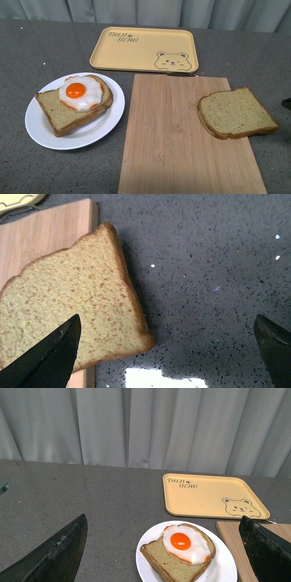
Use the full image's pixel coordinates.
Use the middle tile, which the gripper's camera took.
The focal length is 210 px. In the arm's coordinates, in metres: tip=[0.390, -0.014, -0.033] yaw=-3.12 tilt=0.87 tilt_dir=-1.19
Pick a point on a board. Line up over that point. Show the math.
Board: pixel (30, 239)
Where the gripper would land: (193, 326)
Error right in the image ≈ -0.177 m
Error up in the image ≈ 0.096 m
Image right, in the arm's axes = (cos(yaw), sin(yaw)) = (cos(-3.12), sin(-3.12)) = (-1.000, -0.022)
Image up, in the arm's axes = (-sin(yaw), cos(yaw)) = (0.022, -1.000)
Move = error right * image right + error up * image up = -0.177 * (-1.000, -0.022) + 0.096 * (0.022, -1.000) = (0.179, -0.092) m
Goal = tip + move = (0.390, -0.014) + (0.179, -0.092) = (0.569, -0.106) m
Distance to move = sqrt(0.179^2 + (-0.092)^2) = 0.201 m
Lined up already (within 0.02 m)? 0.201 >= 0.02, so no
